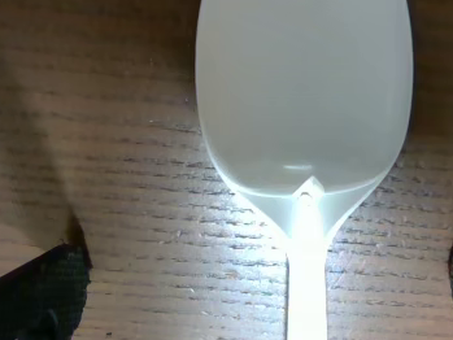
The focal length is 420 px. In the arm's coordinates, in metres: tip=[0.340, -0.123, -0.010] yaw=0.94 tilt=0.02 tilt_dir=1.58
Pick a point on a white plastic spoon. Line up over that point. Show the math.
White plastic spoon: pixel (305, 62)
Where the gripper would land: (259, 263)
Offset right in the picture ≈ 0.007 m
Offset up in the picture ≈ 0.050 m
Picture right, in the arm's axes = (cos(yaw), sin(yaw)) = (cos(0.94), sin(0.94)) = (0.590, 0.808)
Picture up, in the arm's axes = (-sin(yaw), cos(yaw)) = (-0.808, 0.590)
Move = offset right × picture right + offset up × picture up = 0.007 × (0.590, 0.808) + 0.050 × (-0.808, 0.590) = (-0.036, 0.035) m
Goal = tip + move = (0.340, -0.123) + (-0.036, 0.035) = (0.304, -0.088) m
Length of the move = √((-0.036)² + 0.035²) = 0.050 m
Lined up to begin with (within 0.02 m)? 0.050 ≥ 0.02, so no
